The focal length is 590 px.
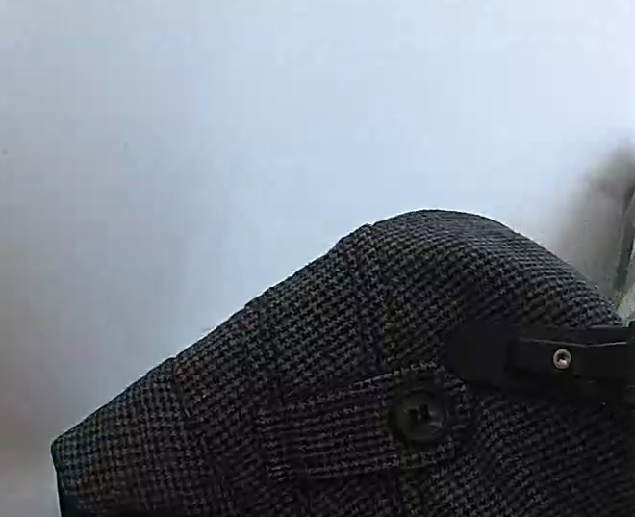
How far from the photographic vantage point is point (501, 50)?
0.356 m

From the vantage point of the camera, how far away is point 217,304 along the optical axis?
318 millimetres

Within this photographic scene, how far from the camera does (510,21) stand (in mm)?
351

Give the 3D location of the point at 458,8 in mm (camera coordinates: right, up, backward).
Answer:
(83, 155, -332)

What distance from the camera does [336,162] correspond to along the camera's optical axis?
32.6 cm

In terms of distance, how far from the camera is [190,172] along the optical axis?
29.1cm

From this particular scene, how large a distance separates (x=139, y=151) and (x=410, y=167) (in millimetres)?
158

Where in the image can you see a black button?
[420, 414]

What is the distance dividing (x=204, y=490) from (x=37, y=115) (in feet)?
0.623

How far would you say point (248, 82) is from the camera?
0.952ft

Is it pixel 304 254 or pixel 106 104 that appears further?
pixel 304 254

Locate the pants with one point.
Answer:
(476, 489)

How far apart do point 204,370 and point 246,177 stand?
0.161 metres

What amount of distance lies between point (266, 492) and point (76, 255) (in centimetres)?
17.5

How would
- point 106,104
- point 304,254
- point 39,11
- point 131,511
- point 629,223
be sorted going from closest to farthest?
point 131,511 → point 39,11 → point 106,104 → point 304,254 → point 629,223

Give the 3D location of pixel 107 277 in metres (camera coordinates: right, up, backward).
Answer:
(-0.105, -0.007, -0.285)

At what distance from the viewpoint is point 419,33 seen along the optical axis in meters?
0.325

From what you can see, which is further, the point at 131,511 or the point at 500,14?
the point at 500,14

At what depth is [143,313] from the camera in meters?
0.299
